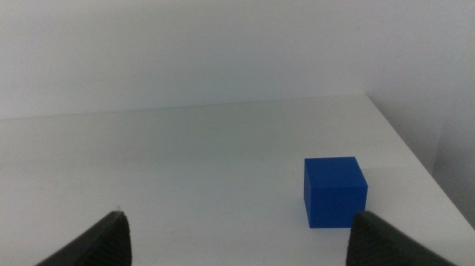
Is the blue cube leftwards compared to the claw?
no

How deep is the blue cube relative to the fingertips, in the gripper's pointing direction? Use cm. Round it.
roughly 19cm

